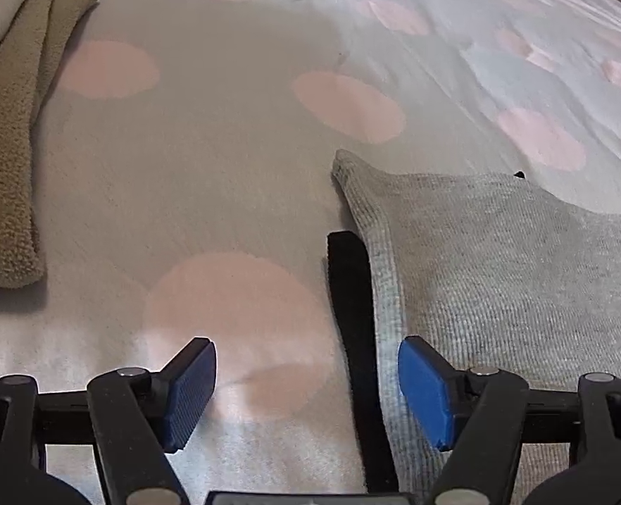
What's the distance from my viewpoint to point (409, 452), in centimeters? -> 15.2
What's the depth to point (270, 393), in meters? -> 0.174
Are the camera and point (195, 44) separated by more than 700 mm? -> no
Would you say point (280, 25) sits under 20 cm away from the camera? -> no
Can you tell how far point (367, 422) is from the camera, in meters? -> 0.173
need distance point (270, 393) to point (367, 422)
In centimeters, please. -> 3.5
